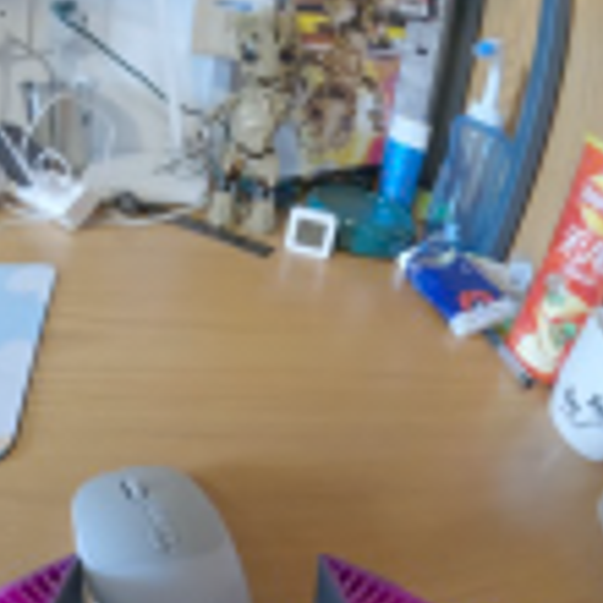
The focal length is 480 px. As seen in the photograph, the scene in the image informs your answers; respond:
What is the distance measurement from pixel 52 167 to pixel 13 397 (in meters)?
0.34

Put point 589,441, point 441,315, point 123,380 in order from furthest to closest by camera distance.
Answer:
point 441,315, point 589,441, point 123,380

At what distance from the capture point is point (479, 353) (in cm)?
39.9

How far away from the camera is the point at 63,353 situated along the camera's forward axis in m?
0.29

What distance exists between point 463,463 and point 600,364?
13.2 centimetres

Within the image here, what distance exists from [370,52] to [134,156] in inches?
12.65

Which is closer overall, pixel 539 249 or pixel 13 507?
pixel 13 507

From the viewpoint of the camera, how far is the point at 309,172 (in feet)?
1.91

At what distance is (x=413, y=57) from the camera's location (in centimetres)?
52.2

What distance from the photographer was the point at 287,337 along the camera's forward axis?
354 millimetres

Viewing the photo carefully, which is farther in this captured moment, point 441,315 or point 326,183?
point 326,183

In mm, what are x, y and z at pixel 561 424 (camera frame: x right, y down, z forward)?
(216, 86, 336)

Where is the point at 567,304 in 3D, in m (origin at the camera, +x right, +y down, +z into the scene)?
(0.220, -0.007, 0.347)

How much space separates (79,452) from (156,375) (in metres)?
0.08

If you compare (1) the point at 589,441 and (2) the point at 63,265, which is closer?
(1) the point at 589,441

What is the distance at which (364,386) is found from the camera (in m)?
0.33

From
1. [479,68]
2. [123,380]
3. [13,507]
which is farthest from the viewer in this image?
[479,68]

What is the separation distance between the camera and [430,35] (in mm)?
510

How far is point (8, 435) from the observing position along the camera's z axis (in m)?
0.22

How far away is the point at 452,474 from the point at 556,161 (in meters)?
0.36

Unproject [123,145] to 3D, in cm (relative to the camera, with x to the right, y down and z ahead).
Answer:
(-22.0, -21.2, 57.6)

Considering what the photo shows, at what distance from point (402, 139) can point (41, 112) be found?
0.41m

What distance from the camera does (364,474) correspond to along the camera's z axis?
0.863 ft
